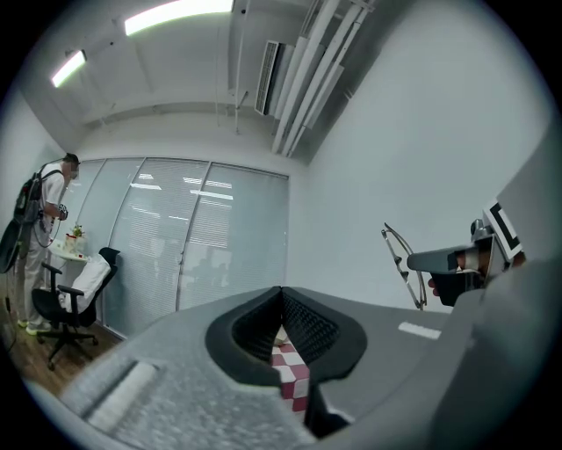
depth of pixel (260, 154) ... 179 cm
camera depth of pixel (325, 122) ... 154 cm
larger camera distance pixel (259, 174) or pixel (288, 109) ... pixel (259, 174)
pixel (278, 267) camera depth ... 138 cm
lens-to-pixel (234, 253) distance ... 131 cm
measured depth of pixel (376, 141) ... 72 cm
